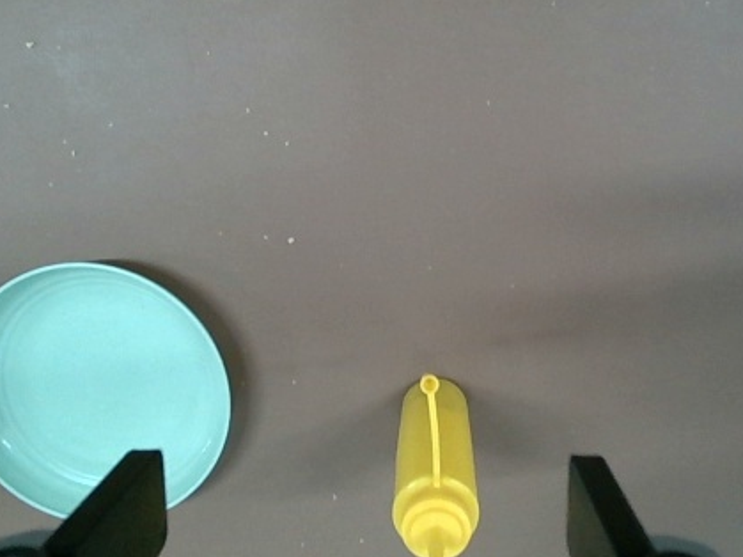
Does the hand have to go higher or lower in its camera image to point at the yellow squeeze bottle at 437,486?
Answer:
down
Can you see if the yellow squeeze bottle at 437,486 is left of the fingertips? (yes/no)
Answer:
no
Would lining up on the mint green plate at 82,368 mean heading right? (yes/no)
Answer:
no
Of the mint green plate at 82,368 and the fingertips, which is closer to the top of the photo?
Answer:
the mint green plate at 82,368
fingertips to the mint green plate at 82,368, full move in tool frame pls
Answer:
235 mm left, 89 mm down, 334 mm forward
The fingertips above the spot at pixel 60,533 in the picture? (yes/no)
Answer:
yes
